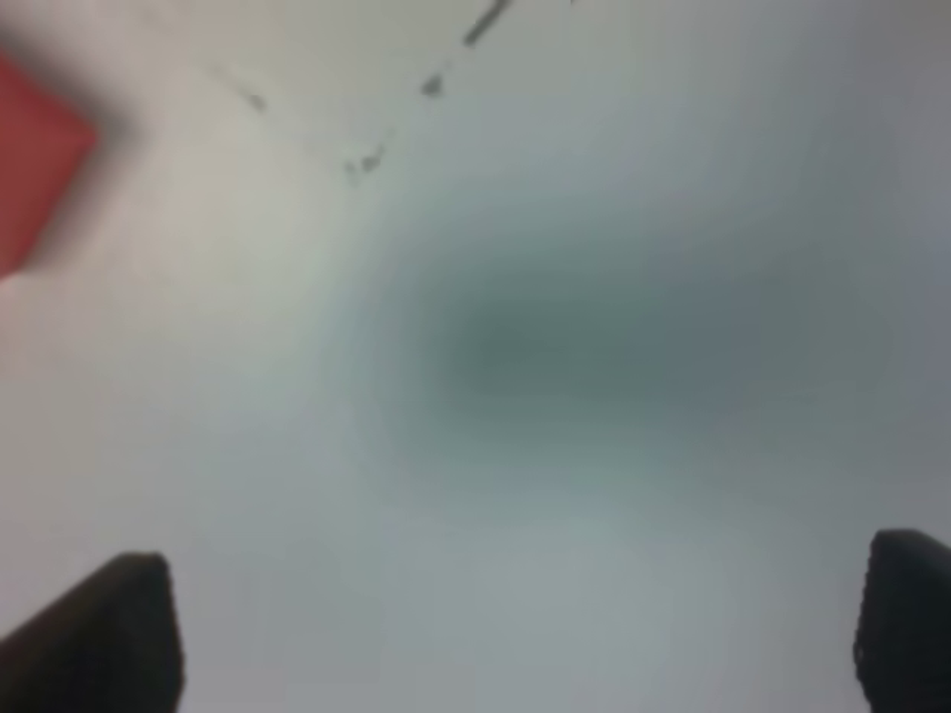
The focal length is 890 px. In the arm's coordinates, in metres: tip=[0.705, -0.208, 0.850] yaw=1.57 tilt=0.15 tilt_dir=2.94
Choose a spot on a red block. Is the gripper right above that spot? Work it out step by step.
Red block: at (39, 141)
Spot straight below the gripper: (475, 372)
Error right in the image ≈ -0.093 m
Error up in the image ≈ 0.058 m
Image right, in the arm's axes = (cos(yaw), sin(yaw)) = (cos(1.57), sin(1.57)) = (0.001, 1.000)
Image up, in the arm's axes = (-sin(yaw), cos(yaw)) = (-1.000, 0.001)
Move = error right × image right + error up × image up = -0.093 × (0.001, 1.000) + 0.058 × (-1.000, 0.001) = (-0.058, -0.093) m
New position = tip + move = (0.705, -0.208) + (-0.058, -0.093) = (0.647, -0.301) m
Length of the move = √((-0.058)² + (-0.093)²) = 0.110 m
Lined up (within 0.02 m)? 0.110 ≥ 0.02, so no
